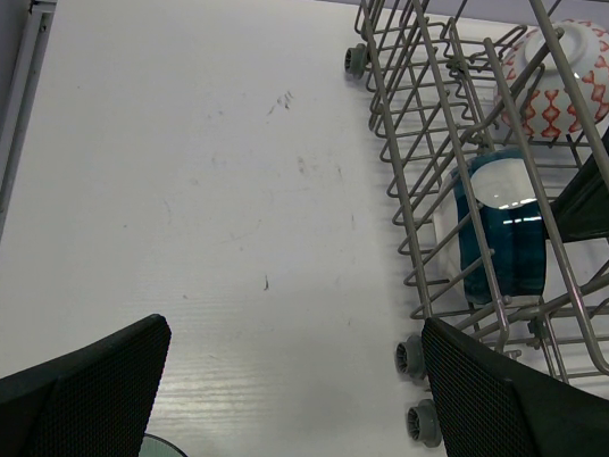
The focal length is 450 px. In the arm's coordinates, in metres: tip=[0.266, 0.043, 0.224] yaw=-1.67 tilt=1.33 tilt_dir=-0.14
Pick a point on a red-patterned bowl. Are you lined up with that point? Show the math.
Red-patterned bowl: pixel (591, 49)
Spot straight below the gripper: (258, 417)
Offset right in the image ~ 0.266 m
Offset up in the image ~ 0.305 m
Image right, in the arm's axes = (cos(yaw), sin(yaw)) = (cos(-1.67), sin(-1.67)) = (-0.099, -0.995)
Image up, in the arm's axes = (-sin(yaw), cos(yaw)) = (0.995, -0.099)
Move = offset right * image right + offset up * image up = 0.266 * (-0.099, -0.995) + 0.305 * (0.995, -0.099) = (0.277, -0.295) m
Goal = tip + move = (0.266, 0.043) + (0.277, -0.295) = (0.543, -0.252) m
Distance to move = sqrt(0.277**2 + (-0.295)**2) = 0.405 m
Lined up (within 0.02 m)? 0.405 >= 0.02, so no
